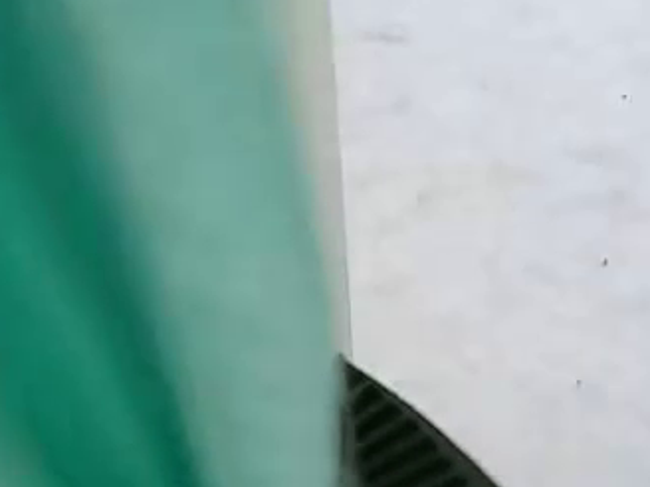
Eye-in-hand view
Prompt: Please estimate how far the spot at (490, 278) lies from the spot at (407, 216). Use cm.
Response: 3.3 cm.

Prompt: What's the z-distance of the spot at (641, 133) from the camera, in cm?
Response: 27.9 cm.

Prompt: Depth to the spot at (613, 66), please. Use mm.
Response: 296 mm.

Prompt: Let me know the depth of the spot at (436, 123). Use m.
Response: 0.296 m.

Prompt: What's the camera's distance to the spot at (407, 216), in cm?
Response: 27.7 cm.

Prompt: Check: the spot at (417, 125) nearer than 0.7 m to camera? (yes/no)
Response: Yes.

